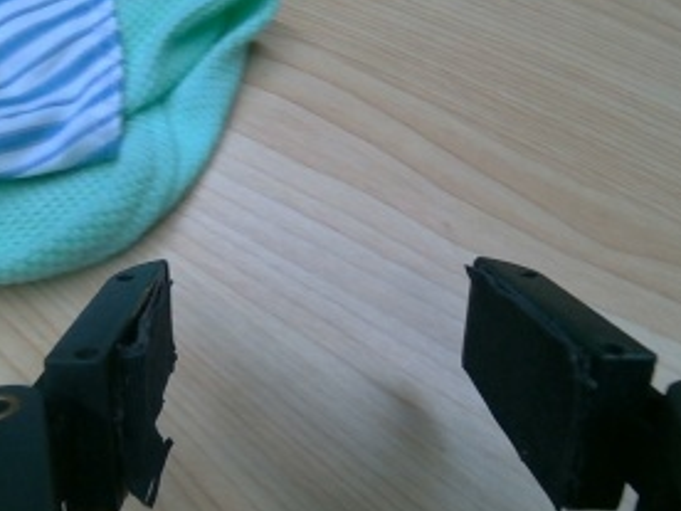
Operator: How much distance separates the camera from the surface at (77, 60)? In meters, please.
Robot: 0.149 m
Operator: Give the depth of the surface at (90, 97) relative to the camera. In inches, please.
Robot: 5.7 in
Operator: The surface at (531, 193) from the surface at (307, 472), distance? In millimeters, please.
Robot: 98 mm
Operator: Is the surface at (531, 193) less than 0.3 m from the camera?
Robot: Yes
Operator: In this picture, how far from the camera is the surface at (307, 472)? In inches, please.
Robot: 4.5 in
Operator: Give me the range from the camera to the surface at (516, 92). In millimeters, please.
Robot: 178 mm
